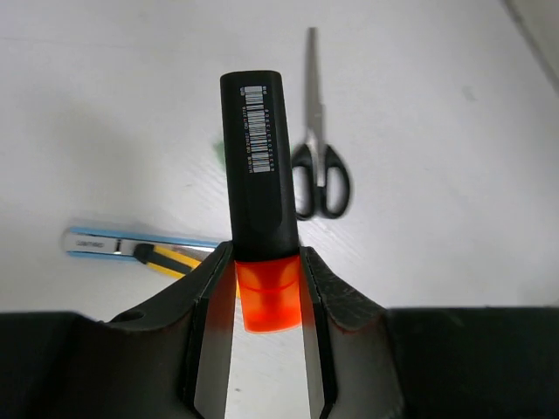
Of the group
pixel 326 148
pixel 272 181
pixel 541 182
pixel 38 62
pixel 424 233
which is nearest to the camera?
pixel 272 181

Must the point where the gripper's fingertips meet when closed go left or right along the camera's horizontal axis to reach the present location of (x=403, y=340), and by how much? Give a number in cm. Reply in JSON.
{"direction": "right", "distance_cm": 1.8}

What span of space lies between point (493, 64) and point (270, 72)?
0.36 meters

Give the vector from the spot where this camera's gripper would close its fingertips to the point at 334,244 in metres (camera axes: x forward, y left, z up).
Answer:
(0.147, -0.051, -0.010)

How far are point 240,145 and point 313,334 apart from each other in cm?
7.6

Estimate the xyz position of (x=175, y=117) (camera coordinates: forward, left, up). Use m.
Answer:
(0.235, 0.073, 0.067)

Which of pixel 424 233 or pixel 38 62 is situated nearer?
pixel 38 62

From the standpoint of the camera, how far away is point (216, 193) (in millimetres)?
250

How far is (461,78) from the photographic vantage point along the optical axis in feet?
1.16

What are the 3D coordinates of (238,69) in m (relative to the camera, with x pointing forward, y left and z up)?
(0.253, 0.032, 0.108)

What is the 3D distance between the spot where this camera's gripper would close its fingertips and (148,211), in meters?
0.12

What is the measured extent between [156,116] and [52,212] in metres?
0.09

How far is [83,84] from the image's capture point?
0.21m

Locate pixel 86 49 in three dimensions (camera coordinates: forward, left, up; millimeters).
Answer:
(211, 122, 103)

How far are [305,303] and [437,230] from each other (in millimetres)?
286

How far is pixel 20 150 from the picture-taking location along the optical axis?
19.9cm

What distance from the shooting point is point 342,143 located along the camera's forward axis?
11.61 inches

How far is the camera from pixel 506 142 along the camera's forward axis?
0.39 metres

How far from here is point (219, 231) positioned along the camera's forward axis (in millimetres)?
253

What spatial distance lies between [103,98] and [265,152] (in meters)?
0.15

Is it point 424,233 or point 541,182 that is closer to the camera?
point 424,233

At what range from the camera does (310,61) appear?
0.28 m

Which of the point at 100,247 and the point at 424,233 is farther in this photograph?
the point at 424,233

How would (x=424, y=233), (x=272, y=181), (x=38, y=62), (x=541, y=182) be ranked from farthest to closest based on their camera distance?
(x=541, y=182) > (x=424, y=233) > (x=38, y=62) > (x=272, y=181)

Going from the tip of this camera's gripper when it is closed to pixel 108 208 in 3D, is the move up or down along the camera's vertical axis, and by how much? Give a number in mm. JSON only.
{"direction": "up", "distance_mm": 20}

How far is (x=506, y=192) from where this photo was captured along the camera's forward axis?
0.40 meters

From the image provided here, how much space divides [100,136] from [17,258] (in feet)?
0.29
